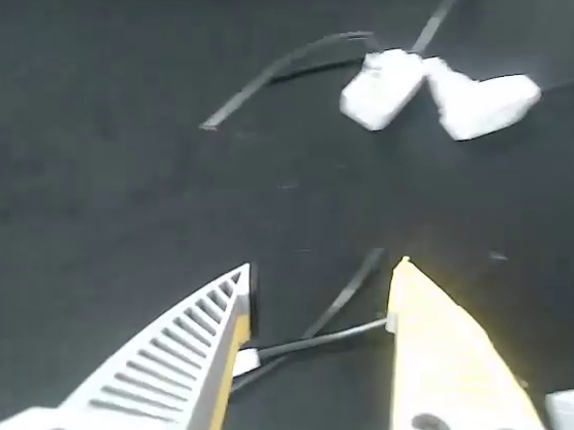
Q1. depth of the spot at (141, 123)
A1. About 29.2 centimetres.

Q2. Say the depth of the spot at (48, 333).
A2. About 23.6 centimetres.

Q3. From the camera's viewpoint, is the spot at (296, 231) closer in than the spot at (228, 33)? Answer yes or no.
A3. Yes.

